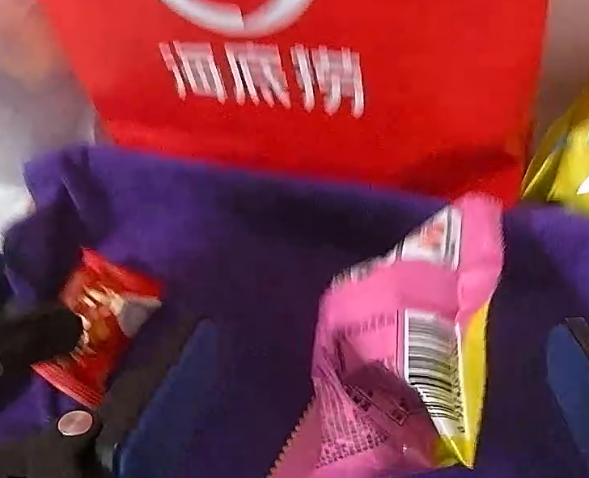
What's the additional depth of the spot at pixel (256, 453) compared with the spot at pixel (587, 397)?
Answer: 11.1 cm
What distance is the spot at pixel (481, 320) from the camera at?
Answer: 13.0 cm
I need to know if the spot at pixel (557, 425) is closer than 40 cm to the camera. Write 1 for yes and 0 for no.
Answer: 1
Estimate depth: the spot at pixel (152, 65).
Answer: 21.6 cm
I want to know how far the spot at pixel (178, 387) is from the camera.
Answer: 9.2 cm
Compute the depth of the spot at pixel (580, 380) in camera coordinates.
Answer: 8.4 cm
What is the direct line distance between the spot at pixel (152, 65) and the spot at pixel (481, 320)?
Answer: 17.9 cm
